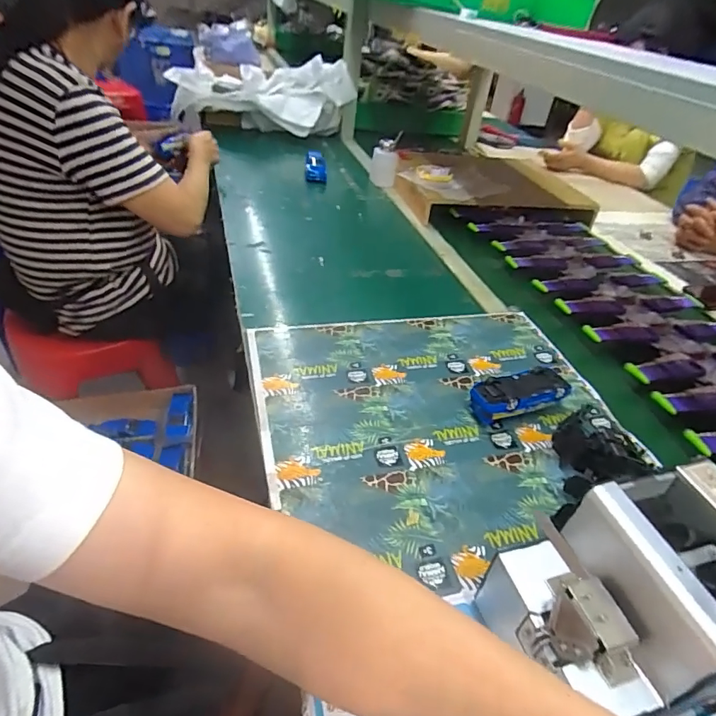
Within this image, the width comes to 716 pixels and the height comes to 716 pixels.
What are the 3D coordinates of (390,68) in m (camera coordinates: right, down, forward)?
(0.126, -1.090, 1.851)

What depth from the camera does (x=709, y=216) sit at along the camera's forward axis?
109.8cm

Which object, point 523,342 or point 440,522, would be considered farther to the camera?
point 523,342

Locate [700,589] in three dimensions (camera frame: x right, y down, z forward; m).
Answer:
(0.209, 0.141, 0.275)

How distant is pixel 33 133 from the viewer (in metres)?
0.79

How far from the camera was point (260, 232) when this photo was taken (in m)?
1.05

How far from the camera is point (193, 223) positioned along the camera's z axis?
3.156 ft

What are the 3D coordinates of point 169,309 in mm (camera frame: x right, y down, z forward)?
(-460, -116, 1198)

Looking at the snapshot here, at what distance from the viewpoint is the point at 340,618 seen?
24.1cm

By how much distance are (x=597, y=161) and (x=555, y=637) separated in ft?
5.53

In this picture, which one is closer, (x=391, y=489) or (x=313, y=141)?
(x=391, y=489)

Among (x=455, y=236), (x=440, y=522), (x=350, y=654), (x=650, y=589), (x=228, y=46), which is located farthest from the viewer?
(x=228, y=46)

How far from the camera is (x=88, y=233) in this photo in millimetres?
919

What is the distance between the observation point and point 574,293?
84.8 cm

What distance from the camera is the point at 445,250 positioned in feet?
3.38

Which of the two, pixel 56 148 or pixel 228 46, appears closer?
pixel 56 148

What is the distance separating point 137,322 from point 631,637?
1.20m

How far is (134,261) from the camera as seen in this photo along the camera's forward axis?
1.00m

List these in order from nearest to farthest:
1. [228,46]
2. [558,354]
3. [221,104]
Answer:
[558,354] < [221,104] < [228,46]

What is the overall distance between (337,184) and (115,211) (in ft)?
1.89

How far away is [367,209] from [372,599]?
3.420 feet

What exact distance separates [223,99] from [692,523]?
5.264 feet

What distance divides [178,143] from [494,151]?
3.706ft
